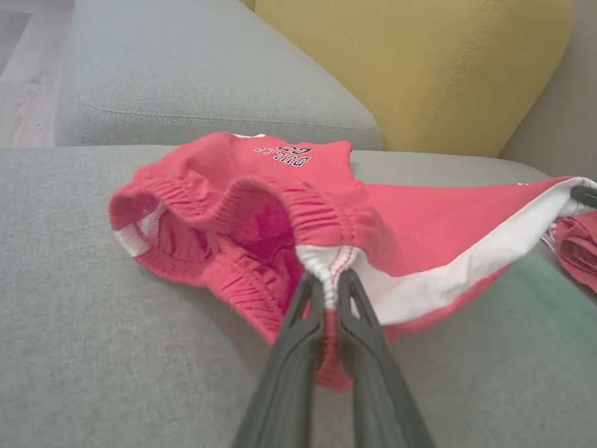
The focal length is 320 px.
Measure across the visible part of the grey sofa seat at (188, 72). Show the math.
Real size ≈ 52.2 cm
Endpoints: (63, 71), (329, 75)
Apparent size = √((329 − 63)² + (75 − 71)²) = 266 px
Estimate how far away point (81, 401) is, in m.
0.142
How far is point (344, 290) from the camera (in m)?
0.091
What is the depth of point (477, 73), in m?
0.582
